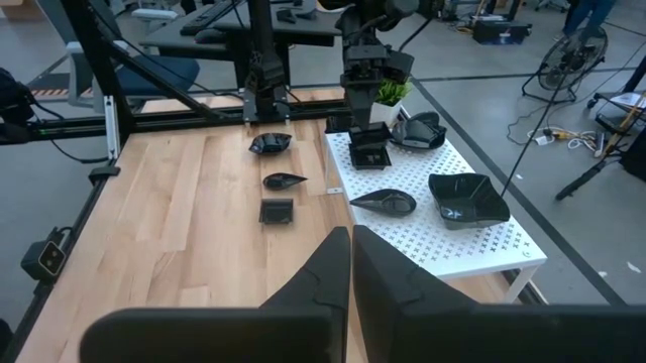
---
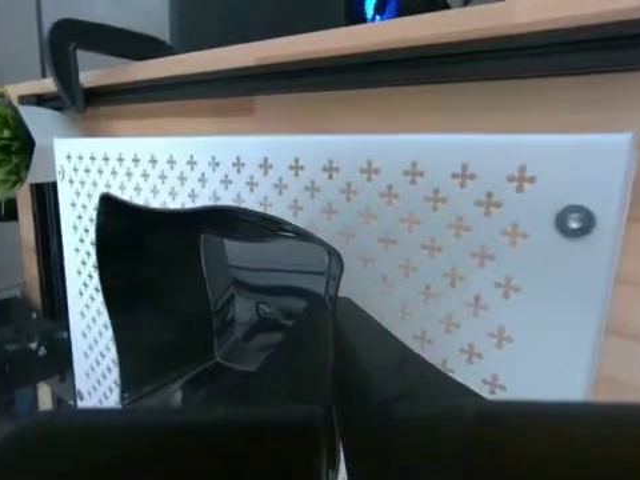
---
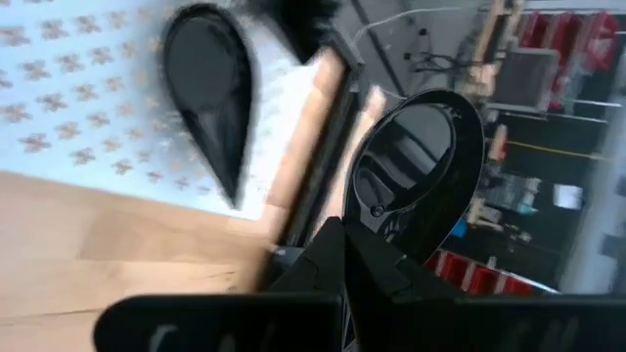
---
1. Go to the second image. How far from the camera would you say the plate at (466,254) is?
about 13.7 centimeters
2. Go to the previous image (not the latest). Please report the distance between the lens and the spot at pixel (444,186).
about 13.8 centimeters
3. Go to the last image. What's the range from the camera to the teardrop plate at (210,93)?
about 14.6 centimeters
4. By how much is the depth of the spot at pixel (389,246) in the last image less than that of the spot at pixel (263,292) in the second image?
7.5 centimeters
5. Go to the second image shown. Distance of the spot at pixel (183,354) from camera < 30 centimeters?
yep
